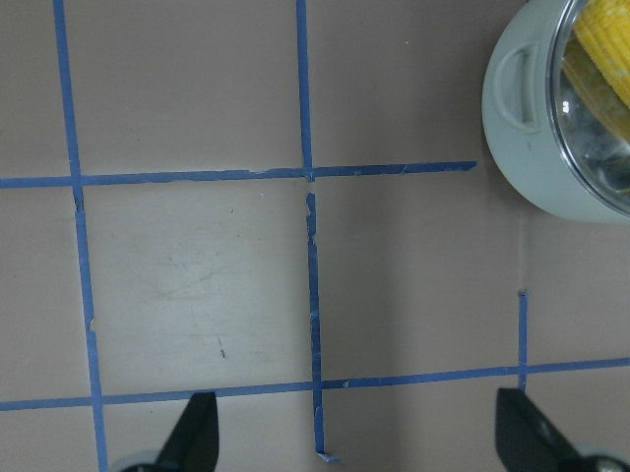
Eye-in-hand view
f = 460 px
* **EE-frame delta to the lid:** right 256 mm, up 184 mm, forward 318 mm
